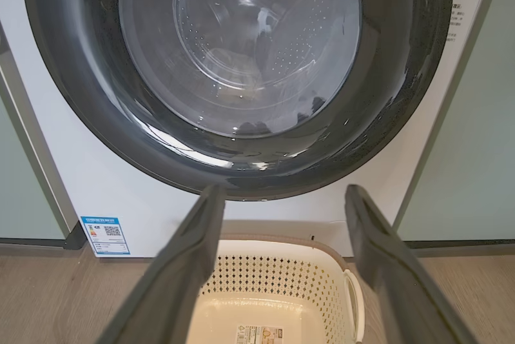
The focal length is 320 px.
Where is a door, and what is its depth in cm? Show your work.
Pixel: (405, 53)
Opposite edges: (44, 62), (437, 62)
Size in the image = 437 - 44 = 393 px
Physical size ~ 47.1 cm
Distance = focal length * physical size / size in the image = 320 * 47.1 / 393 = 38.4 cm
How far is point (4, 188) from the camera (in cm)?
52.7
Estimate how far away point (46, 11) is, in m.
0.335
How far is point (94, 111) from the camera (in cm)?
42.3
